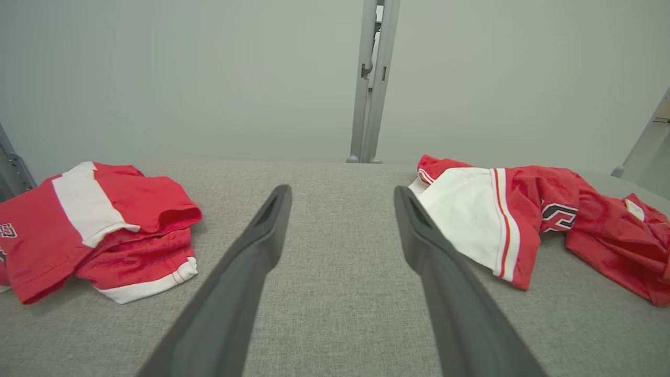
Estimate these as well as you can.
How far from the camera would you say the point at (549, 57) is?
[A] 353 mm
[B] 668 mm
B
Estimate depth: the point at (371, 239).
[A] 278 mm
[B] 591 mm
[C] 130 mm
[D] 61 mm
A
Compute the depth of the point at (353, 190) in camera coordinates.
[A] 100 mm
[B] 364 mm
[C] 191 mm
B
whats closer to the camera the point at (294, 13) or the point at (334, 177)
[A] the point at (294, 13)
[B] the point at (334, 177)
B
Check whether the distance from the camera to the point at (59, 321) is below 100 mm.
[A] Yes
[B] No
B
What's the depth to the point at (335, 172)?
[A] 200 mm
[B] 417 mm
B
